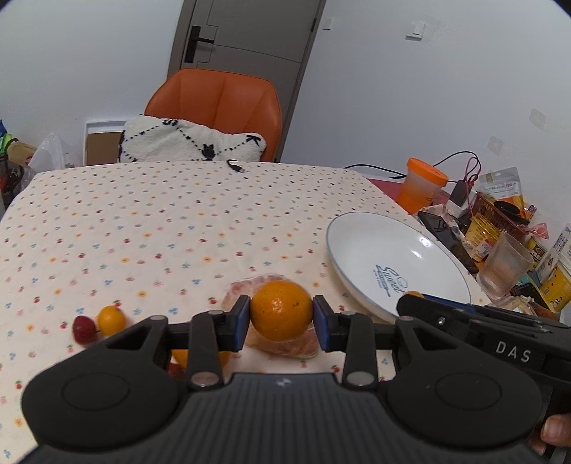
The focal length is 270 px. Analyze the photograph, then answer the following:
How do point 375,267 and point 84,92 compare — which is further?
point 84,92

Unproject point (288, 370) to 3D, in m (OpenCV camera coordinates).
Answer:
(0.004, 0.105, 0.195)

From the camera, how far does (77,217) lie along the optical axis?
0.863ft

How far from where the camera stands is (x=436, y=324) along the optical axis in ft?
0.44

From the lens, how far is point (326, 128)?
1.45m

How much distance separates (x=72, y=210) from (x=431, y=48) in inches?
50.59

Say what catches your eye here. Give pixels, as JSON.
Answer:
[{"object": "glass", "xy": [503, 264]}]

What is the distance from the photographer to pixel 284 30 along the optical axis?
1317mm

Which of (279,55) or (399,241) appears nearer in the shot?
(399,241)

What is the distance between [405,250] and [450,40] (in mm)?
1005

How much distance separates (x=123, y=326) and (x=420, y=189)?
0.56m

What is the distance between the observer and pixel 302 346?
20.3 centimetres

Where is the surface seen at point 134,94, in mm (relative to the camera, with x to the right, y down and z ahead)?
(-875, -843, 1204)

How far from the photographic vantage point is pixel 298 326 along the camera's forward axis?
13.5cm

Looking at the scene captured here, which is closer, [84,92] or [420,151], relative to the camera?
[420,151]

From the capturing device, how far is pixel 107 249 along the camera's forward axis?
0.24m

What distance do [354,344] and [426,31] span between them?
1.30 metres

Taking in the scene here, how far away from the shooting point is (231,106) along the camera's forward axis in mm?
834
